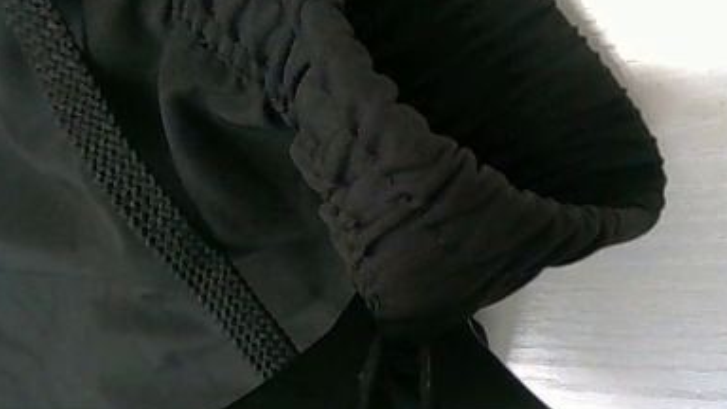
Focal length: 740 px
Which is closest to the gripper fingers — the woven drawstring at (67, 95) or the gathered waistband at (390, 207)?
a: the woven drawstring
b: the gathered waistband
b
